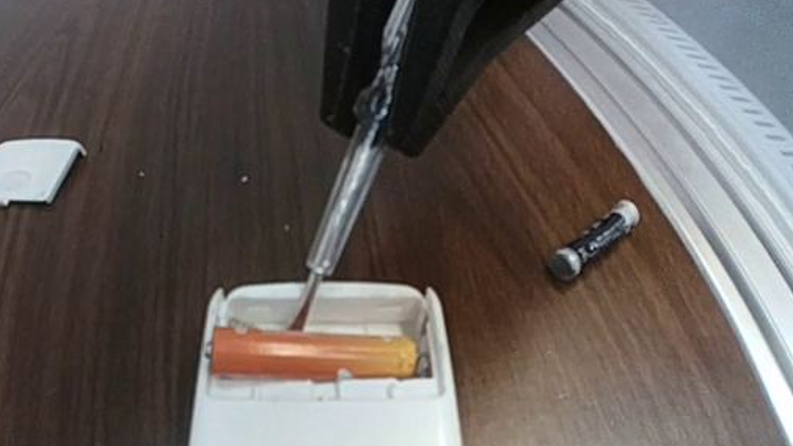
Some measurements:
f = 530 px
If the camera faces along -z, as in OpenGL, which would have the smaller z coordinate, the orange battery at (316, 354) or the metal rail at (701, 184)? the metal rail
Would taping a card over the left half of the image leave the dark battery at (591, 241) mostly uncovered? yes
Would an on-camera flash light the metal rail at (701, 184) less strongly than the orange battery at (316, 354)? yes
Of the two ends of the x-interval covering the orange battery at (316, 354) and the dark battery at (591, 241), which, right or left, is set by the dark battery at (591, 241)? right
